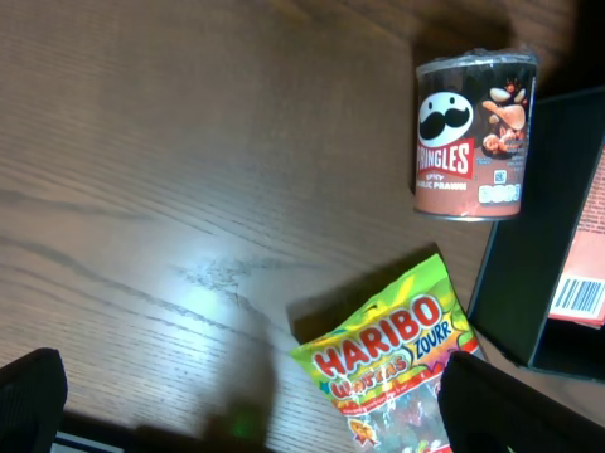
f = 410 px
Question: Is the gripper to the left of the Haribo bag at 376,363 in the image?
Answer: yep

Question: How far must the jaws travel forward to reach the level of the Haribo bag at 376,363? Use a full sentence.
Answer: Projected onto the approach axis, the distance from the fingertips to the Haribo bag at 376,363 comes to 7 inches.

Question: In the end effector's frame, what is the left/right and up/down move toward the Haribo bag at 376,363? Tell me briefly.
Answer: Go 4 inches to the right and 7 inches down.

